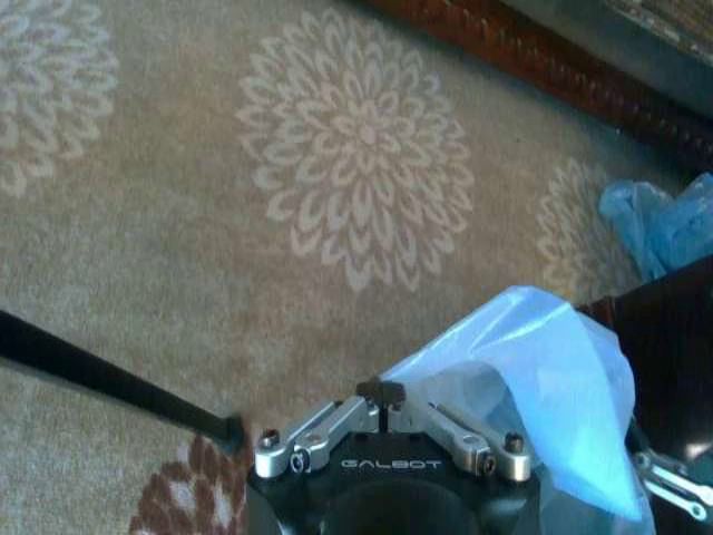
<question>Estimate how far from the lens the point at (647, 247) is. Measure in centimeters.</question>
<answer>78.1 cm</answer>
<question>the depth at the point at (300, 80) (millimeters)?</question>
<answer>623 mm</answer>
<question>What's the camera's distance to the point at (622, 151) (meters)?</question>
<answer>0.897 m</answer>
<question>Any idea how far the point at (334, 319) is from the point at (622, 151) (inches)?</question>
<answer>32.7 in</answer>
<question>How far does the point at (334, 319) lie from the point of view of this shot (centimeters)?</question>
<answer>52.9 cm</answer>
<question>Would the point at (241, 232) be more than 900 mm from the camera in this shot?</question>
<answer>No</answer>
